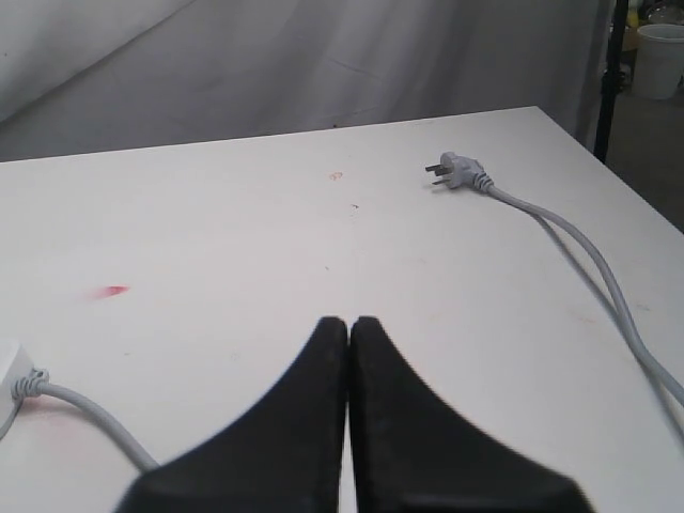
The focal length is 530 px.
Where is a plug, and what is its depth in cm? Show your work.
Position in the image: (460, 170)
Edges: (433, 165), (492, 180)
Size in the image = sqrt((492 - 433)**2 + (180 - 165)**2) = 61 px
True size ~ 5.8 cm
Depth = focal length * true size / size in the image = 530 * 5.8 / 61 = 50.4 cm
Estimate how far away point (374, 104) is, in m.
0.956
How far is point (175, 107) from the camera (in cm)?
91.2
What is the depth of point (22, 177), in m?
0.617
